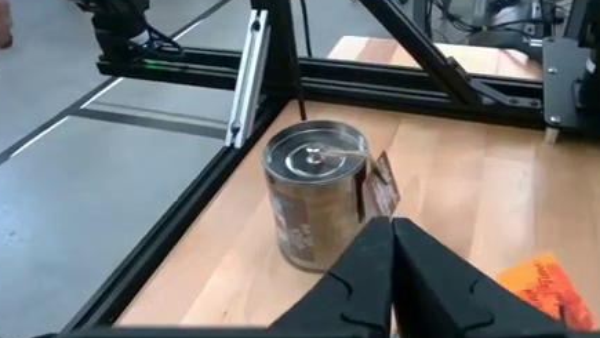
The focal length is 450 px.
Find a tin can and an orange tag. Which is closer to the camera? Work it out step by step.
Tin can: at (316, 155), depth ≈ 31.1 cm
Orange tag: at (537, 280), depth ≈ 20.5 cm
Compare the depths: 20.5 < 31.1
Answer: orange tag
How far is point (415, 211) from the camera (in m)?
0.388
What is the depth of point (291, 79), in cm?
53.4
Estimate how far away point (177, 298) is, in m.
0.332
